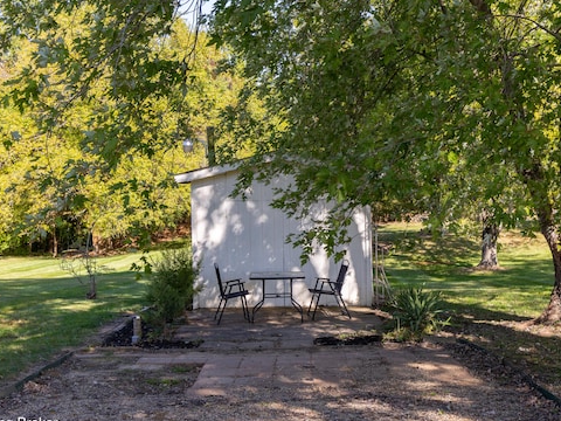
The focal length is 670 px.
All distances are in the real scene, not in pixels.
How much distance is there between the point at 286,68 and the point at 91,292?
8924 mm

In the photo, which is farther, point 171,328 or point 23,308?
point 23,308

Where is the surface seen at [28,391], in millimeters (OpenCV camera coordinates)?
(-2270, 1628, 6135)

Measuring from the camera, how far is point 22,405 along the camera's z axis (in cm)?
570

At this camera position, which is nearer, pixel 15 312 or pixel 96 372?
pixel 96 372

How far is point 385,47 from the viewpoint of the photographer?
522cm

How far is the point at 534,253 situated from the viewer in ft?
82.3

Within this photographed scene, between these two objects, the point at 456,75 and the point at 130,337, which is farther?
the point at 130,337

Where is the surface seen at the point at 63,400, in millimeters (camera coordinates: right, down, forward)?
(-1858, 1628, 5826)

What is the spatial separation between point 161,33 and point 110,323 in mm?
7299

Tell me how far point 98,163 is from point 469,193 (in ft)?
11.8

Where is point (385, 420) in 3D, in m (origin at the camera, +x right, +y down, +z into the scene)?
(0.80, 1.59, 5.09)

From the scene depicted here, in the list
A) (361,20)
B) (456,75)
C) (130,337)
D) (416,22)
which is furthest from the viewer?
(130,337)

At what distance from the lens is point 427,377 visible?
6.49m

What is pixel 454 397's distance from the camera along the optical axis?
575 cm

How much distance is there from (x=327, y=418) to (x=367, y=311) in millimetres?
6211

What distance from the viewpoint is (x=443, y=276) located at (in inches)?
761

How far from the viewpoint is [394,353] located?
7.67 m

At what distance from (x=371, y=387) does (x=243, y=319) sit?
16.2ft

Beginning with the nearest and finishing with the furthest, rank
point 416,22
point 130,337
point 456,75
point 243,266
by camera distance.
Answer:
point 456,75
point 416,22
point 130,337
point 243,266

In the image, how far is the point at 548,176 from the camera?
19.2 ft

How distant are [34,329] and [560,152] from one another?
316 inches

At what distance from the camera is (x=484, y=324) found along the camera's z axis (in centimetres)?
987
